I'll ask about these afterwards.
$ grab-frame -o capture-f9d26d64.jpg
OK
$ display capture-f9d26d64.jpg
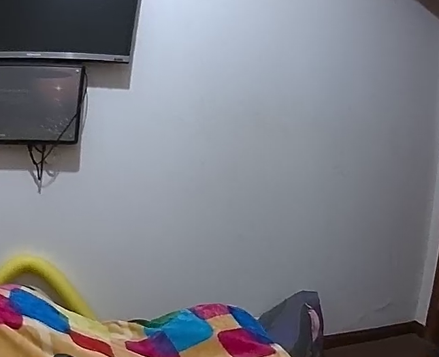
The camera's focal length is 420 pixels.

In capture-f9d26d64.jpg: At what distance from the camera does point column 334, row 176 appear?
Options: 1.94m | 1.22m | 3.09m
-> 1.94m
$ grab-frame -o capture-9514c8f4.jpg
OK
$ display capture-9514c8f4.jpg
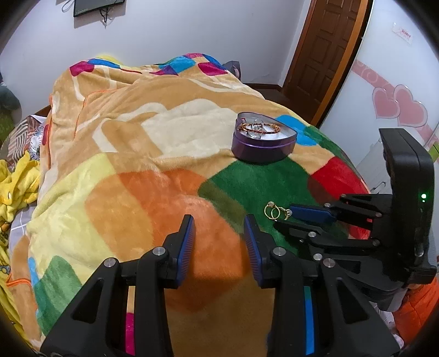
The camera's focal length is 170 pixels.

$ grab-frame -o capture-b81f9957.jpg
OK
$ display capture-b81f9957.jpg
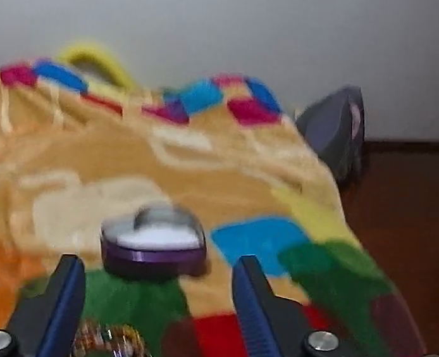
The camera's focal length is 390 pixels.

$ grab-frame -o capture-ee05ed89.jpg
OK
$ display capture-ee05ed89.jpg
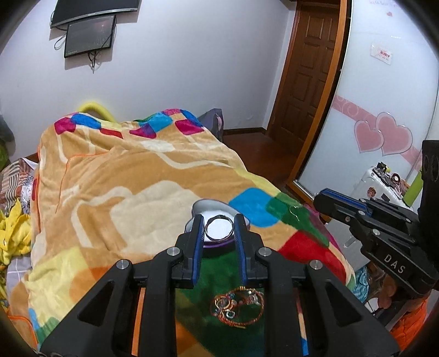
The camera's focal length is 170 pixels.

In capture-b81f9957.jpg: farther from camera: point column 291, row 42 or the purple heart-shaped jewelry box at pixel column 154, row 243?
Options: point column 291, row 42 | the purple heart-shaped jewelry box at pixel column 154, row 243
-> point column 291, row 42
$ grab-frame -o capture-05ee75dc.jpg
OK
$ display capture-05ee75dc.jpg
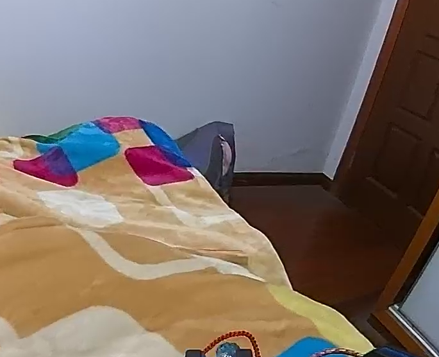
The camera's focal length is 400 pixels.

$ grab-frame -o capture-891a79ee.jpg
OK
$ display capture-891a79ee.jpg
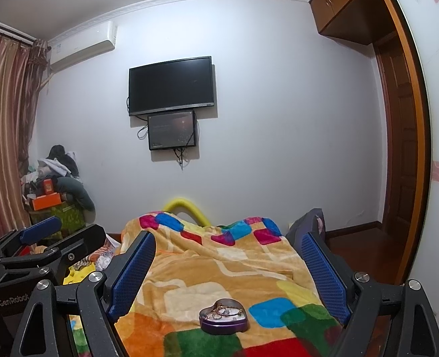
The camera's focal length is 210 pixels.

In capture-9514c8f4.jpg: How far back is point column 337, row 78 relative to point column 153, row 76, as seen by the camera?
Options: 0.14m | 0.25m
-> 0.25m
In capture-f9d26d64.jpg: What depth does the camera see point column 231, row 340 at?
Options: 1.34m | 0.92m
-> 0.92m
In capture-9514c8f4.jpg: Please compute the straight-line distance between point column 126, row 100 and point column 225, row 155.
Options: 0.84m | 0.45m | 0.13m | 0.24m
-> 0.24m
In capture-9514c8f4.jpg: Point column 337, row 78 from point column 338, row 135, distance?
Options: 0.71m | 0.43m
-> 0.43m
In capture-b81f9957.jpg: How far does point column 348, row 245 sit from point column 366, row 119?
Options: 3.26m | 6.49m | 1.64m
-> 1.64m
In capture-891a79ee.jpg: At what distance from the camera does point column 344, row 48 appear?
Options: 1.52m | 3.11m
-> 1.52m
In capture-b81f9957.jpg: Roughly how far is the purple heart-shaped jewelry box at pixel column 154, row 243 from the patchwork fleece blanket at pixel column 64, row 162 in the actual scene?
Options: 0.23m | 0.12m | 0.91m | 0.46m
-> 0.23m
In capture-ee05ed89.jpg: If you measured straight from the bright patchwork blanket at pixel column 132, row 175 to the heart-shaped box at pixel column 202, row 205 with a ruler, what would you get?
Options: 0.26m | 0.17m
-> 0.17m
